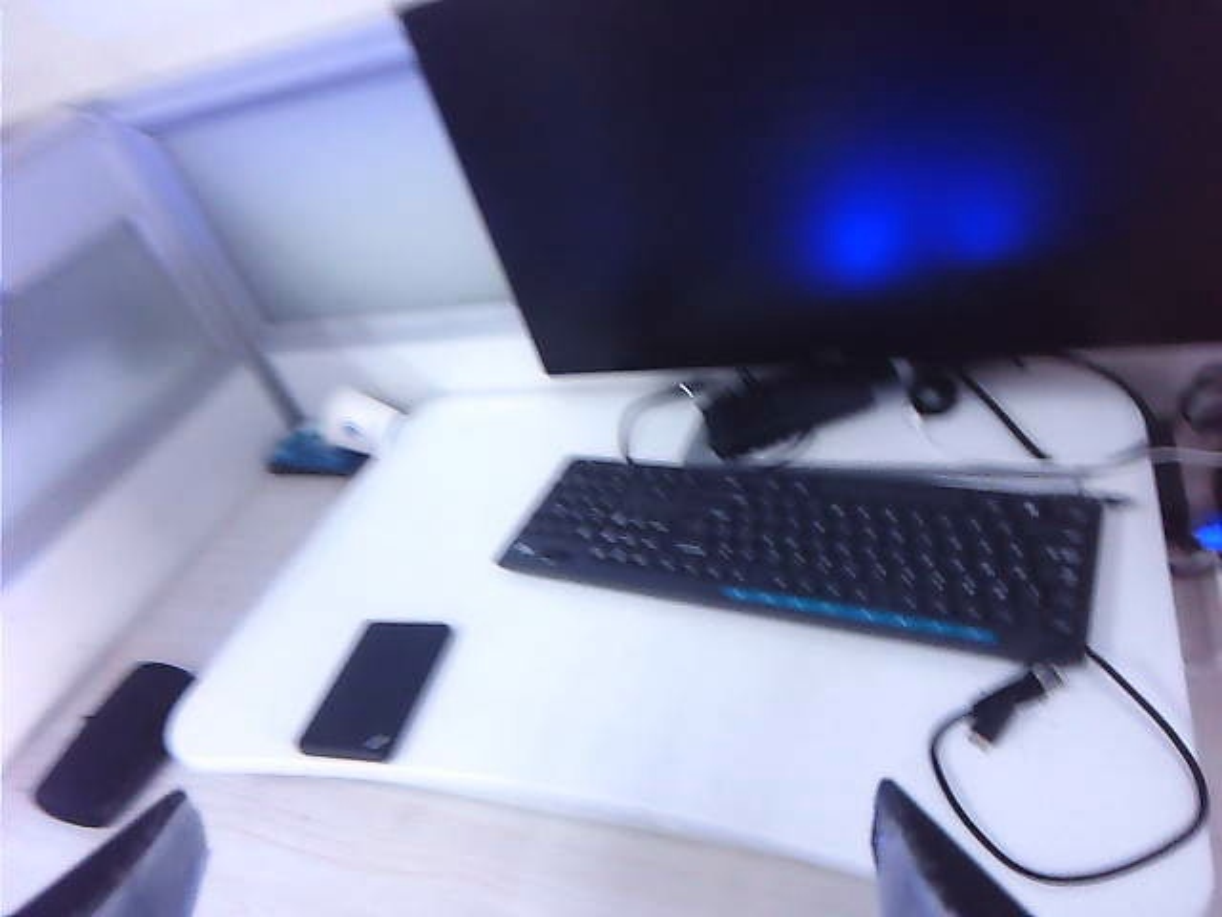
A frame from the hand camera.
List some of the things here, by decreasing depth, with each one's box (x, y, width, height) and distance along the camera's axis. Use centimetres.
1. blue object: [267, 428, 102, 48]; 107.5 cm
2. black smartphone: [34, 663, 159, 164]; 75.1 cm
3. black smartphone: [298, 623, 153, 139]; 64.6 cm
4. black computer monitor: [403, 0, 819, 373]; 64.5 cm
5. black keyboard: [500, 460, 602, 201]; 56.4 cm
6. black USB cable: [928, 648, 281, 237]; 51.0 cm

